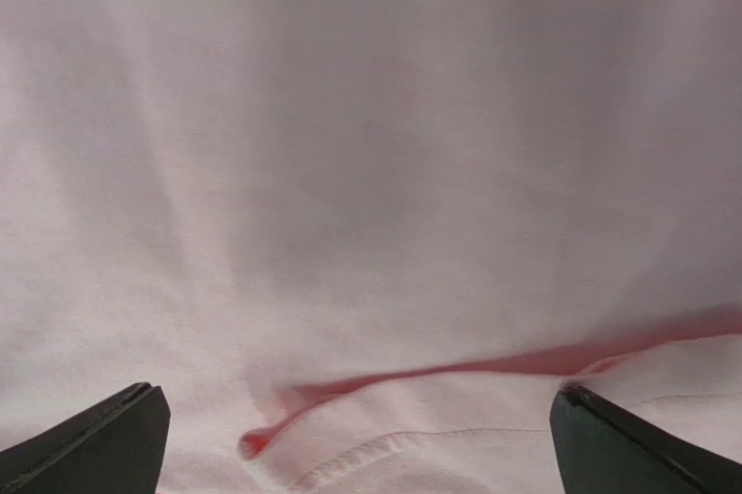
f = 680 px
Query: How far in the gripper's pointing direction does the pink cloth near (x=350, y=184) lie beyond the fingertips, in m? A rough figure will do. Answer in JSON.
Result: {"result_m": 0.03}
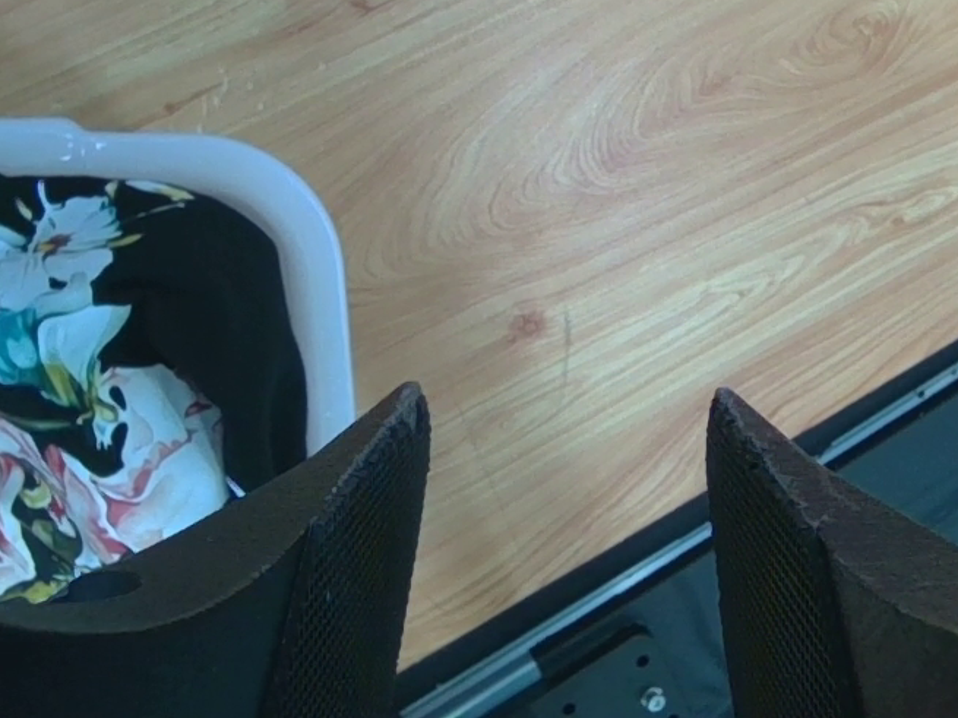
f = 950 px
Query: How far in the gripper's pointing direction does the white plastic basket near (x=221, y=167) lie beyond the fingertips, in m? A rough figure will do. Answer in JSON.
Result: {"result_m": 0.09}
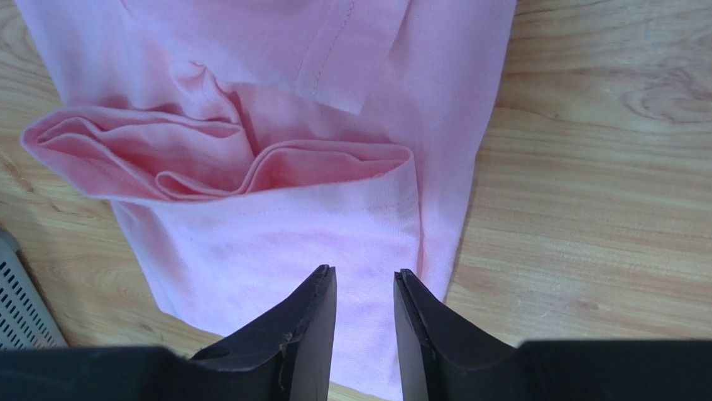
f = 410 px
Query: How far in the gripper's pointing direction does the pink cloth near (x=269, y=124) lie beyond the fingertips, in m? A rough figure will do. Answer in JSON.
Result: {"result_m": 0.06}
